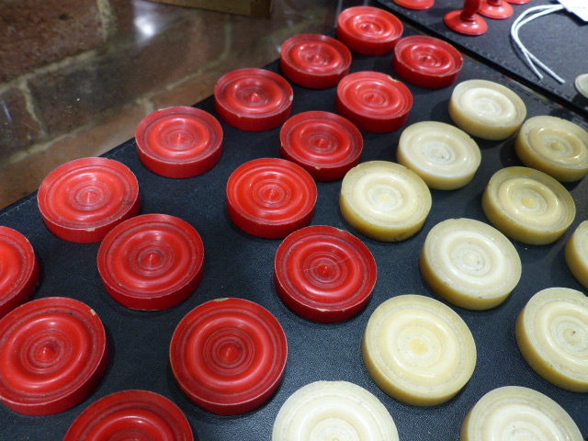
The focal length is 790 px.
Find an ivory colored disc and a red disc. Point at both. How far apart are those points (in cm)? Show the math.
Ivory colored disc: pixel (418, 350), depth ≈ 21.5 cm
Red disc: pixel (229, 356), depth ≈ 21.0 cm
Difference in the image plane ≈ 5.1 cm
Depth difference = 21.5 - 21.0 = 0.5 cm
Straight-line distance = √(difference in the image plane² + depth difference²) = √(5.1² + 0.5²) = 5.1 cm
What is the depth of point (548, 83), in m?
0.297
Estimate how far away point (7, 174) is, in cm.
26.6
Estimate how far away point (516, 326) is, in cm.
22.7
